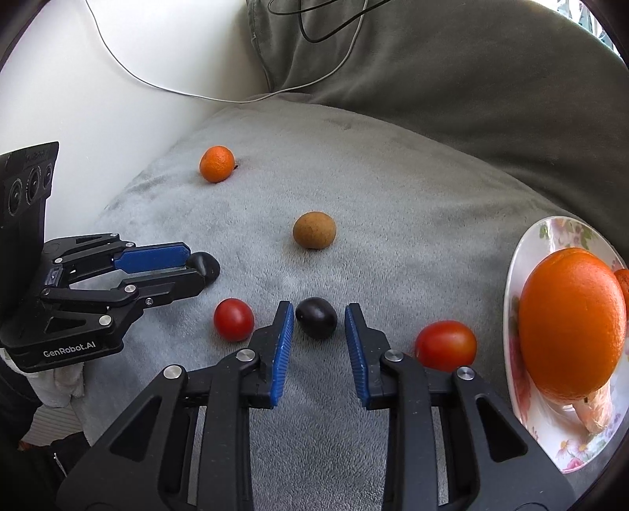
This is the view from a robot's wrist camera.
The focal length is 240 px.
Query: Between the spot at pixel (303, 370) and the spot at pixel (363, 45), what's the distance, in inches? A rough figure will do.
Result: 13in
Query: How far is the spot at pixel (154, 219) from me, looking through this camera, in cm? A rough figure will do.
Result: 20cm
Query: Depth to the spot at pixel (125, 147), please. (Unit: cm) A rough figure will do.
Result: 24cm
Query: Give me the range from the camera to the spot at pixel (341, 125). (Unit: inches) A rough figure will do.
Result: 10in
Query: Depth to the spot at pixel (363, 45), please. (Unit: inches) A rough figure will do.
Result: 8in
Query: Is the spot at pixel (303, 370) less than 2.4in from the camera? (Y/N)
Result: N
